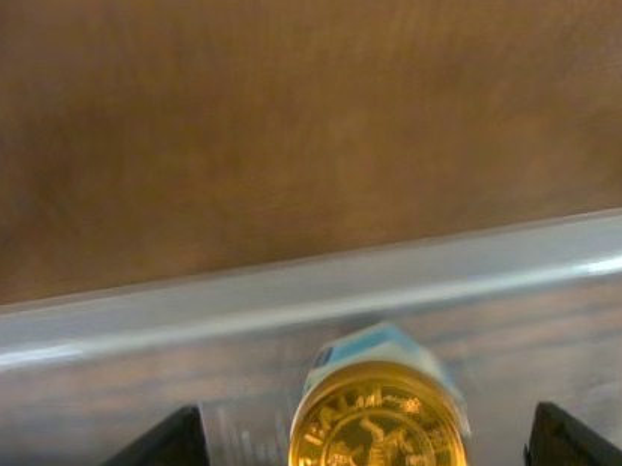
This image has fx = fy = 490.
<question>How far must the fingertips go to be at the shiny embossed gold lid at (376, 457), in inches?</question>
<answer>0.5 inches</answer>
